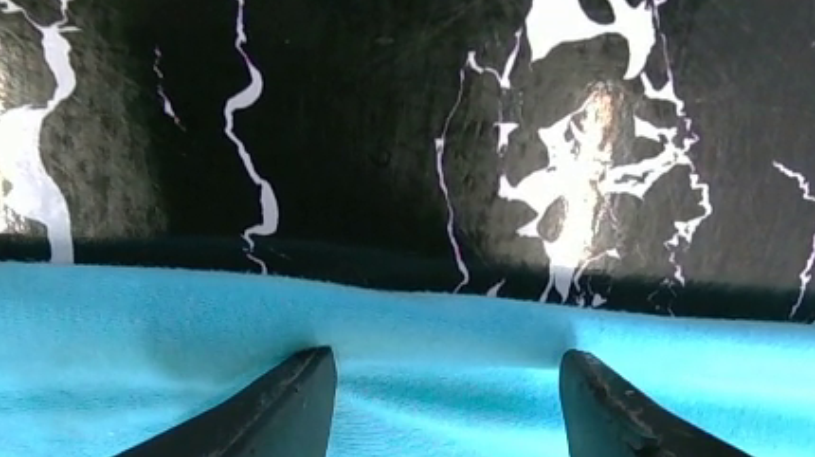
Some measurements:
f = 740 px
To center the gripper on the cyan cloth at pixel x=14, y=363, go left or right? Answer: left
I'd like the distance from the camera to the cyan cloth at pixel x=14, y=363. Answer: approximately 13.1 cm
